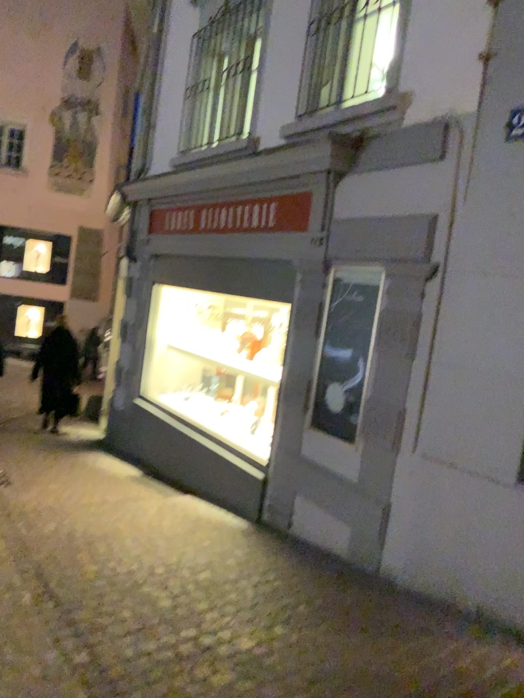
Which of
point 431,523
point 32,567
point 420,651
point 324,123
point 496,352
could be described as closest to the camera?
point 420,651

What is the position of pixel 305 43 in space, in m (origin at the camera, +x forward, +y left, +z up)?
(4.29, -0.33, 2.21)

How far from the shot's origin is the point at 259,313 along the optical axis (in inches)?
180

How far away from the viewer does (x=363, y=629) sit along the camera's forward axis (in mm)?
2654

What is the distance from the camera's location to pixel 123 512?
4.35 meters

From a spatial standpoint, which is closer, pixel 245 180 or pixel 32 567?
pixel 32 567

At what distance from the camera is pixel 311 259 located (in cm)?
410

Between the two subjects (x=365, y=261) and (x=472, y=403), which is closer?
(x=472, y=403)

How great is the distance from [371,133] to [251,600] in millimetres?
2796

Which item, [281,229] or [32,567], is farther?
[281,229]

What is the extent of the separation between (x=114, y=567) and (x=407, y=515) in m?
1.68

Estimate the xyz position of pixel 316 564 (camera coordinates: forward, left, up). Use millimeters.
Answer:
(3432, -329, -1323)

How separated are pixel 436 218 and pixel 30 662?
2.87 metres

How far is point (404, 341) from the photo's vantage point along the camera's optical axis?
333 cm

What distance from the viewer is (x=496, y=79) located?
9.65 feet

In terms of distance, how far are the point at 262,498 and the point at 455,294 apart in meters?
2.09

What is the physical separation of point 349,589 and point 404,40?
3.19 meters

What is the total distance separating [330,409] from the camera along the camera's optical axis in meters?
3.81

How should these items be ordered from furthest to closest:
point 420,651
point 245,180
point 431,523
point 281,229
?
point 245,180 > point 281,229 > point 431,523 > point 420,651

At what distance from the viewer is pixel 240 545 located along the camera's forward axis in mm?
3783

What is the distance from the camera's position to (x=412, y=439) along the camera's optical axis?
3195 millimetres

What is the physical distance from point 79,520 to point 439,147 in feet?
11.1

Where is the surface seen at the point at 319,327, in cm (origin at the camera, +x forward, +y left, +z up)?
(391, -39, 10)
